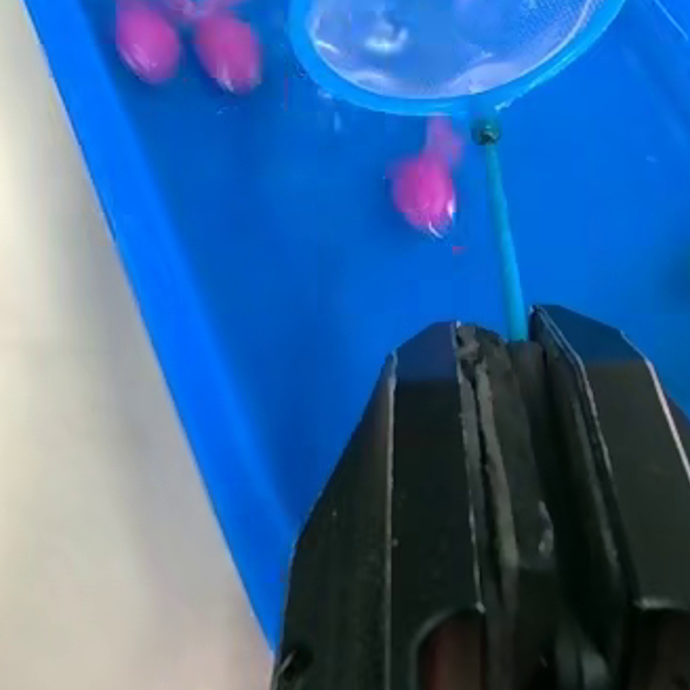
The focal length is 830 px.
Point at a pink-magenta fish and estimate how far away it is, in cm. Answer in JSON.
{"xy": [146, 36], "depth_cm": 22.4}
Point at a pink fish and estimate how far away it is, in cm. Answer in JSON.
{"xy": [226, 43], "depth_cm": 22.6}
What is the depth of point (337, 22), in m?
0.184
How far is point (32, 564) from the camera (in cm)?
18.7
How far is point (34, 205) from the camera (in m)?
0.218
